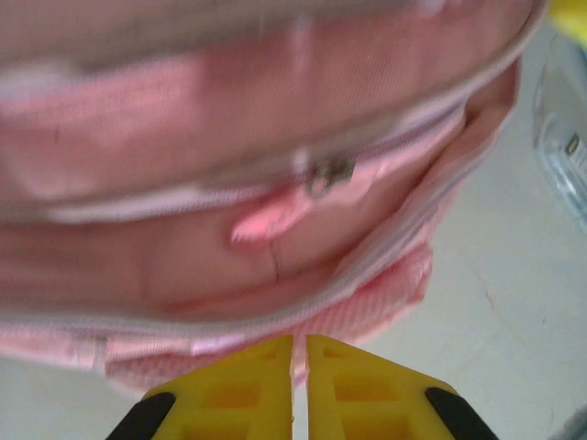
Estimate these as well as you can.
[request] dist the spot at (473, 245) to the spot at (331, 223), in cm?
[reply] 14.4 cm
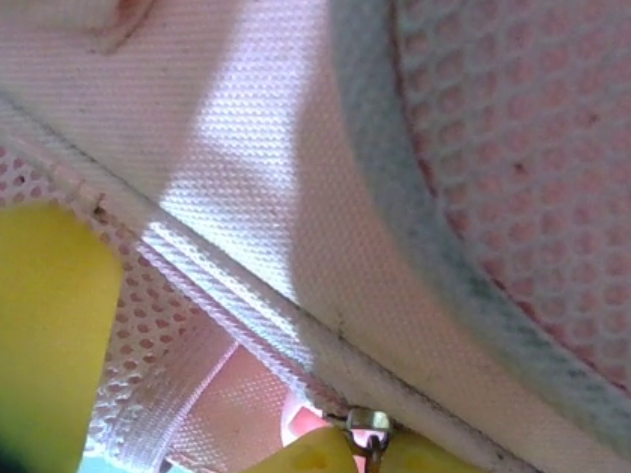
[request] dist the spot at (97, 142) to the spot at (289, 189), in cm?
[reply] 3.1 cm
